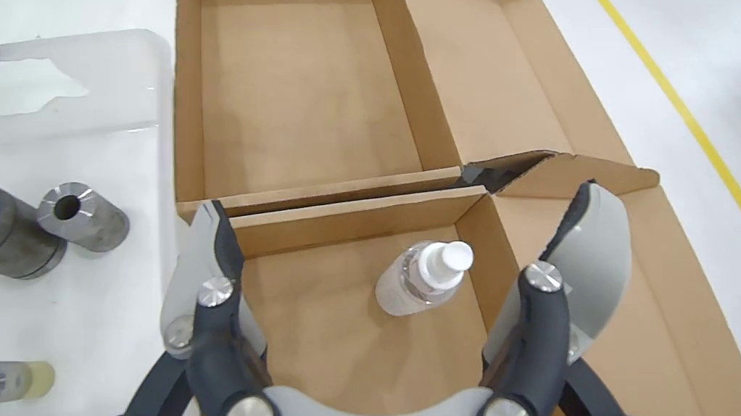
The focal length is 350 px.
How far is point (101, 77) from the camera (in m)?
0.260
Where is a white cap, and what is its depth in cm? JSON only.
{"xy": [449, 261], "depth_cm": 17.1}
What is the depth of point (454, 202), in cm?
27.7
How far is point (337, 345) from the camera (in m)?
0.270
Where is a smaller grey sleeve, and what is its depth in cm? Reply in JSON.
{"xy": [83, 219], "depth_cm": 22.9}
